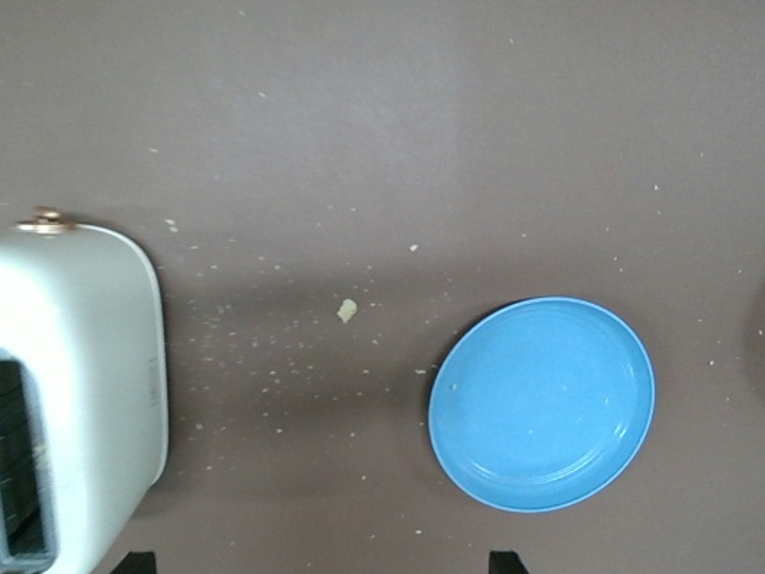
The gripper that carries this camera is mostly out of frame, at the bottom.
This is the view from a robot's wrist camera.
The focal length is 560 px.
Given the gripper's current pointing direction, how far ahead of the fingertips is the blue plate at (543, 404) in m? 0.339 m
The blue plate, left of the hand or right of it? right
